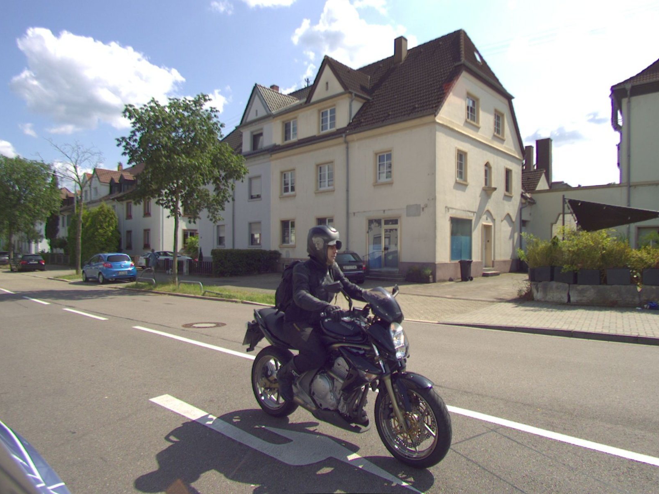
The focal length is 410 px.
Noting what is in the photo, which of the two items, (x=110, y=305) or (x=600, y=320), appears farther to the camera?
(x=110, y=305)

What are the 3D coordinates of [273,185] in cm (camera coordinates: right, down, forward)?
(-350, -376, 2605)

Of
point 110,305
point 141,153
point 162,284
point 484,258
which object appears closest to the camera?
point 110,305

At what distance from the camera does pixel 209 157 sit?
17082mm

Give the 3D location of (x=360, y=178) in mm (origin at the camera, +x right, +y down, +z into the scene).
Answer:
(1614, -3391, 20884)

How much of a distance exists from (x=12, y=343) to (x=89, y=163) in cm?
2089

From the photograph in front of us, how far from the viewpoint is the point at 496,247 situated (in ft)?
73.5

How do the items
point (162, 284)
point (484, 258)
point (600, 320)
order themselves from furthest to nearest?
1. point (484, 258)
2. point (162, 284)
3. point (600, 320)

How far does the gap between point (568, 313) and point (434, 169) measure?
32.7 feet

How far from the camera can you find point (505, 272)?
75.9ft

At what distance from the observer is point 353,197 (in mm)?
21223

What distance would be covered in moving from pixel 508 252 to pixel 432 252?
840 cm

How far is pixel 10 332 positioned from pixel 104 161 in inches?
802

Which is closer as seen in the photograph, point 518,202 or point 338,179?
point 338,179

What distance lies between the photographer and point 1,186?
39.7m

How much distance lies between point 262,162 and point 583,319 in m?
21.6

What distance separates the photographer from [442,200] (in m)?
18.2

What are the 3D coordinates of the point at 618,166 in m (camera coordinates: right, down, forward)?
(19.57, -5.35, 26.95)

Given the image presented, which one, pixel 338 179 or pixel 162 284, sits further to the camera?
pixel 338 179

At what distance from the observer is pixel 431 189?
1793cm

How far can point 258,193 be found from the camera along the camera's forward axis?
27.4m

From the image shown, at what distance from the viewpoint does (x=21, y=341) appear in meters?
7.11

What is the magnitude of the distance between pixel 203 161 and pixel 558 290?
12.8m
